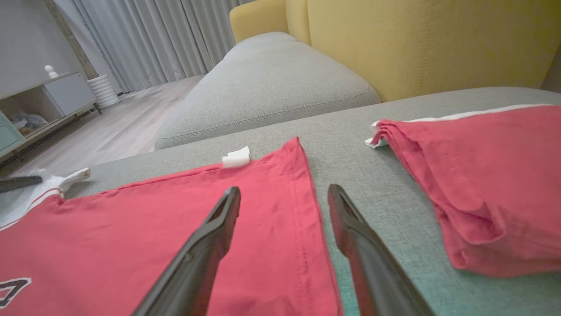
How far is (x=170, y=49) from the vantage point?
3077 millimetres

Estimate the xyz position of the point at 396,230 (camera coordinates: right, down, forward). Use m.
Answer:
(0.071, 0.034, 0.133)

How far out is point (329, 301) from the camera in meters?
0.105

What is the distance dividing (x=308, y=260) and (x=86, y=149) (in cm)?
211.1

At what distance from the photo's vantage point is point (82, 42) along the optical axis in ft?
8.882

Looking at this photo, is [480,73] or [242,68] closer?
[480,73]

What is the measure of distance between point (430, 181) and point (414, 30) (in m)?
0.393

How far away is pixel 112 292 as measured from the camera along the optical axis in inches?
5.23

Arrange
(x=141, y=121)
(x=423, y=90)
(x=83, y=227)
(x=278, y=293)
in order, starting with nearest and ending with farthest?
(x=278, y=293), (x=83, y=227), (x=423, y=90), (x=141, y=121)

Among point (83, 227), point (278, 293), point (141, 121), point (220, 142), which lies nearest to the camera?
point (278, 293)

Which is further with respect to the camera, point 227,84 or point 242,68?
point 242,68

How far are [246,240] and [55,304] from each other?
0.441ft

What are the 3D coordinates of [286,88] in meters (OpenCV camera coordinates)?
(0.013, -0.209, 0.516)

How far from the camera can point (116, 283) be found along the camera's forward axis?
138 millimetres

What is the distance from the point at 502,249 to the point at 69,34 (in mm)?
3726

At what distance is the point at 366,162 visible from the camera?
0.192m

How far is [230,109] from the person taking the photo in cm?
50.2

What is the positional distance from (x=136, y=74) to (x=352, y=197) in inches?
161.47

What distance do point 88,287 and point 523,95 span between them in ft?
1.711

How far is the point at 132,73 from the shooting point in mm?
3193

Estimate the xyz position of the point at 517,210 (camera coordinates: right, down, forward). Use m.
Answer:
(0.104, 0.015, 0.091)

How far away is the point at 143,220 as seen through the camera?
0.180 m

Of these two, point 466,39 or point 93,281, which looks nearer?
point 93,281
